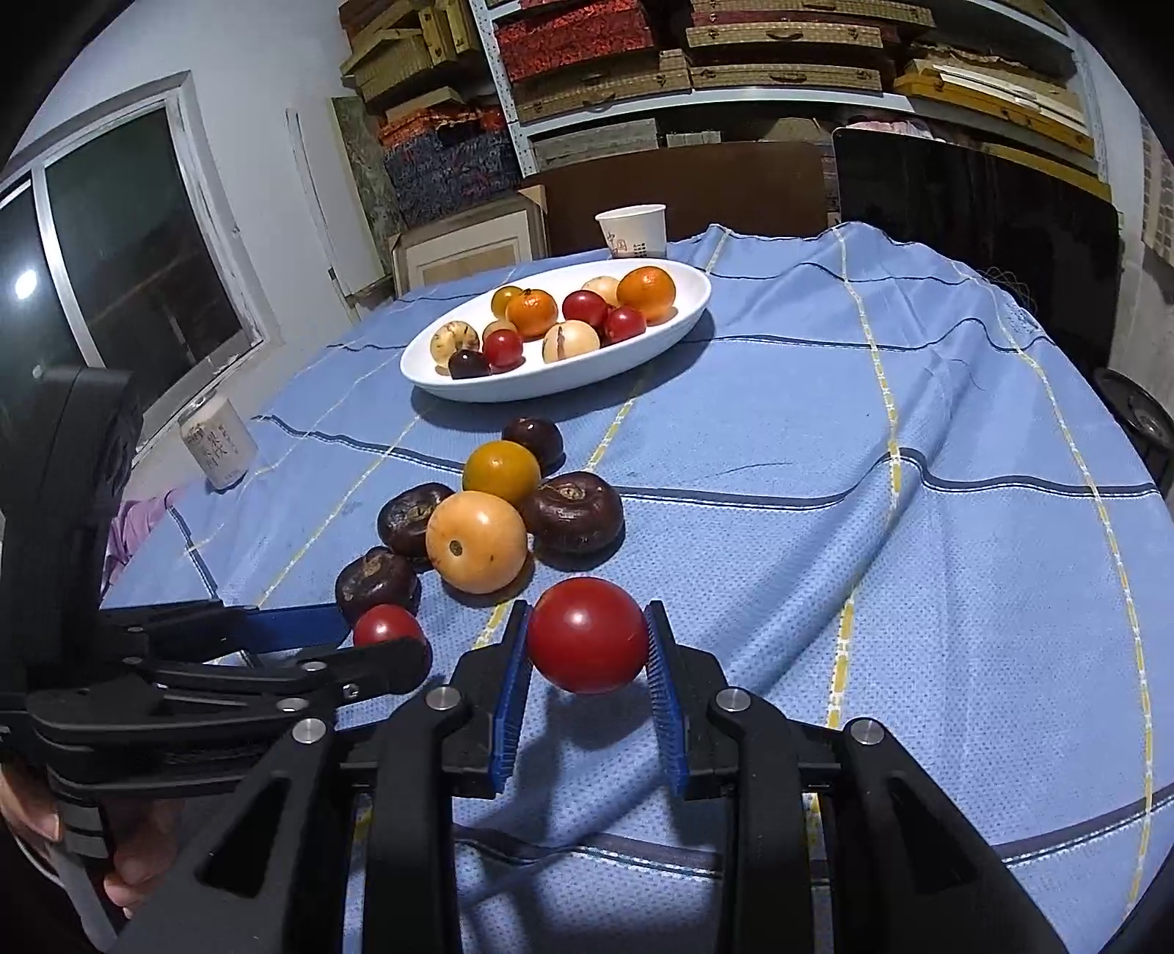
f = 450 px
Let's figure out how wide the red tomato @ (585, 634) is. Report lengths in centimeters.
3 cm

Is the big orange fruit @ (646, 289) nearer the camera than the red tomato @ (585, 634), or is it the reverse?
the red tomato

Can you tell how far the white plate @ (536, 379) is from the camera (centimeters)?
26 cm

If I'm looking through this camera, how far away is the paper cup @ (633, 230) (centimeters)?
39 cm

